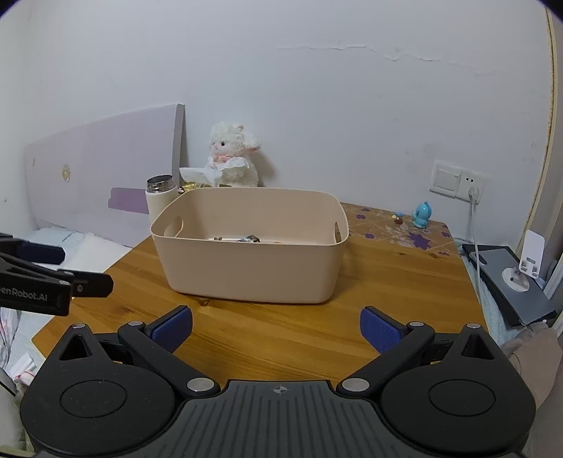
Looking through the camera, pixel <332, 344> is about 12.9 inches away.
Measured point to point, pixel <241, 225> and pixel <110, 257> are 27.3 inches apart.
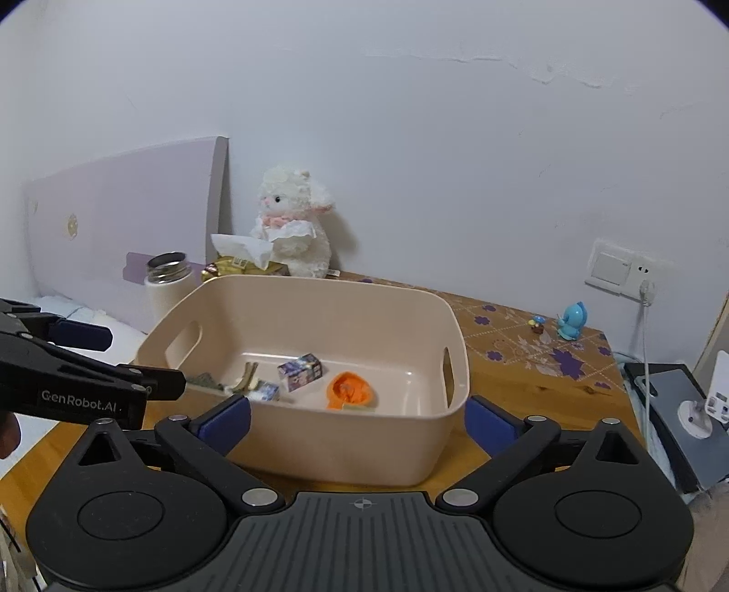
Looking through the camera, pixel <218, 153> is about 24.2 inches away.
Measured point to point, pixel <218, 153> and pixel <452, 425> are 27.0 inches apart.
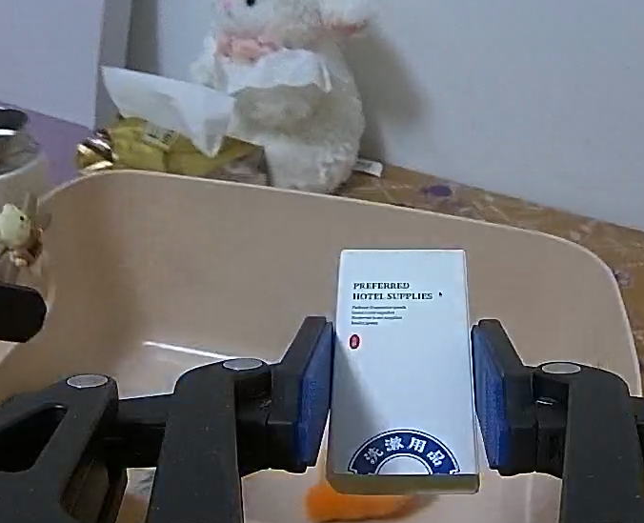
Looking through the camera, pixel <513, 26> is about 21.3 inches away.
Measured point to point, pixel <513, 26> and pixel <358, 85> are 6.3 inches apart.
